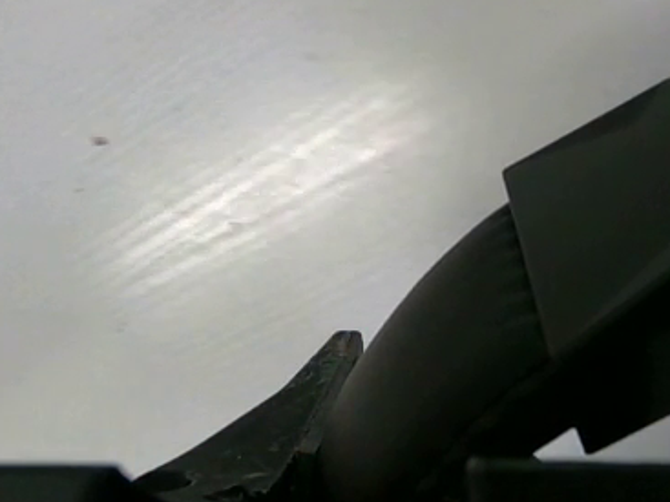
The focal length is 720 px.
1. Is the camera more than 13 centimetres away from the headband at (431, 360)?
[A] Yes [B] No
[B]
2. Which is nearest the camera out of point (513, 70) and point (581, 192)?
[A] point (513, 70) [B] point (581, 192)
[B]
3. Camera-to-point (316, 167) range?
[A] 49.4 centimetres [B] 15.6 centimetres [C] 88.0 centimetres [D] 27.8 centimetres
[D]
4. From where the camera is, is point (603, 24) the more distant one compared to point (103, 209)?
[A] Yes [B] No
[B]
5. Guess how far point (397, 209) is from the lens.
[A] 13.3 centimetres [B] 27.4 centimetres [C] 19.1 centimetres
[B]
